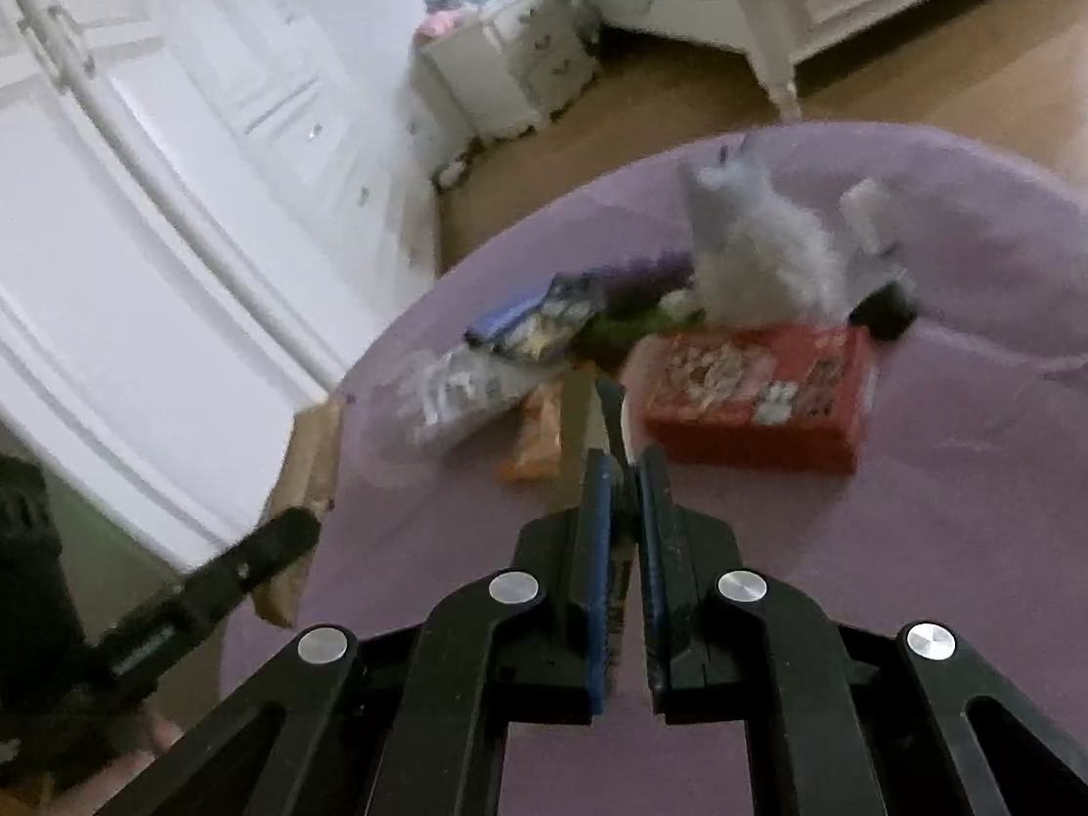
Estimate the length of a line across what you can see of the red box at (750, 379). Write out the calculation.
Actual size ≈ 5.8 cm
Edge pixels: (745, 467), (753, 330)
Size in pixels = sqrt((753 - 745)^2 + (467 - 330)^2) = 137 px
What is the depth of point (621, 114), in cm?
228.1
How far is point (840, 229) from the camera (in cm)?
31.8
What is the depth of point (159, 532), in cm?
41.7
